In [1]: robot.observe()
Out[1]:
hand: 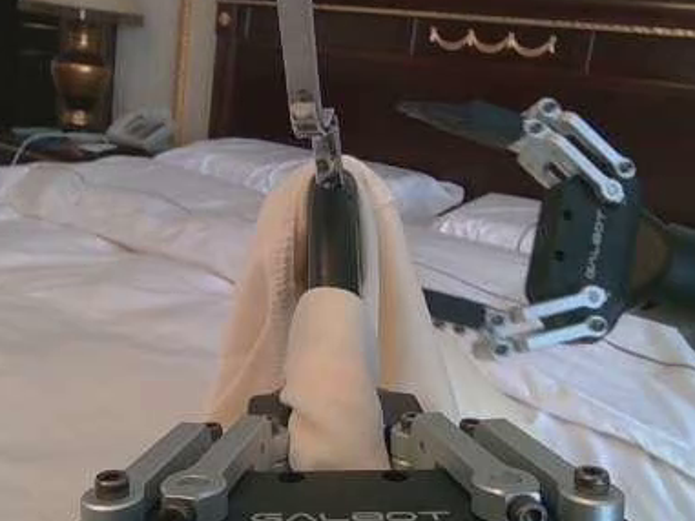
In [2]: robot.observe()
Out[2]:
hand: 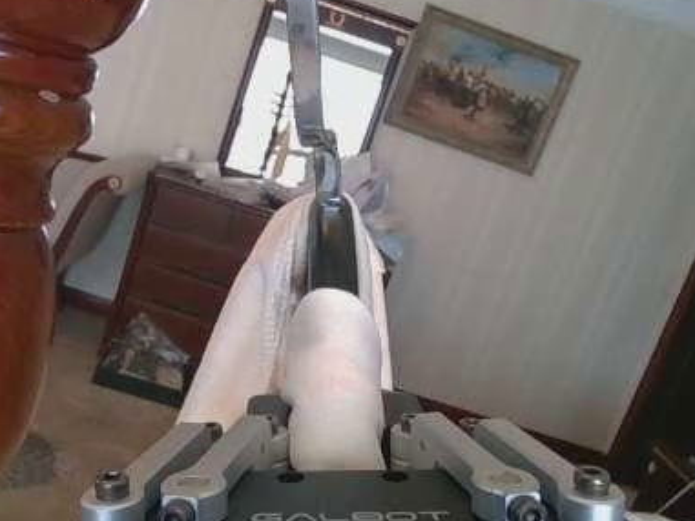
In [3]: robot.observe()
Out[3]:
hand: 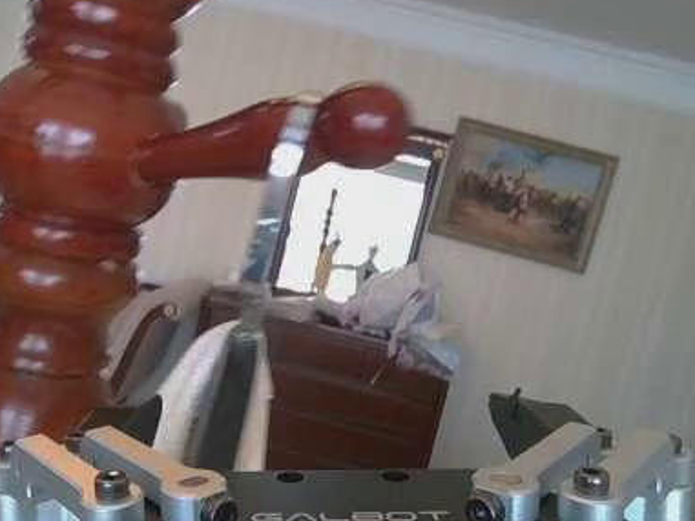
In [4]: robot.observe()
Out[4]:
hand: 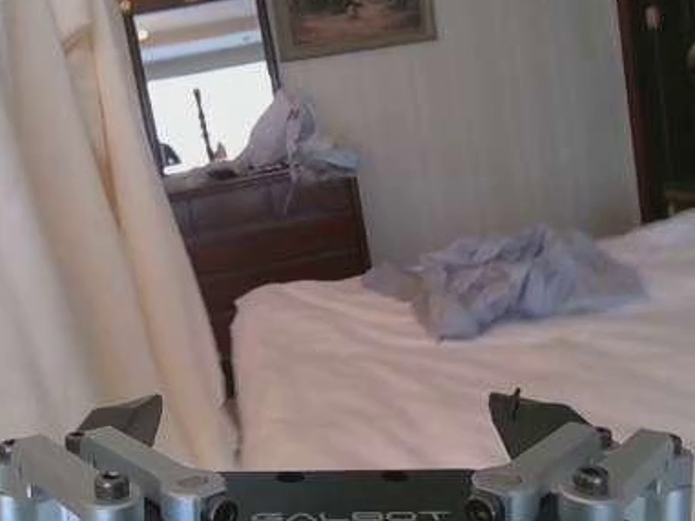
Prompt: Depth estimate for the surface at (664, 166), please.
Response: 3.65 m.

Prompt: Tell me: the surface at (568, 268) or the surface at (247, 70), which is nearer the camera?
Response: The surface at (568, 268).

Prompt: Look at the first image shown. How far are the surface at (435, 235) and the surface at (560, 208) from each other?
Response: 0.95 m.

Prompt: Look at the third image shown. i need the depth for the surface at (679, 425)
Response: 3.60 m.

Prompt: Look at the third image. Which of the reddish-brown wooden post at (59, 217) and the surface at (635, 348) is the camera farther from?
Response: The surface at (635, 348).

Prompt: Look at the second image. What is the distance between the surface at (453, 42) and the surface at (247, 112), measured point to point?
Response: 1.01 m.

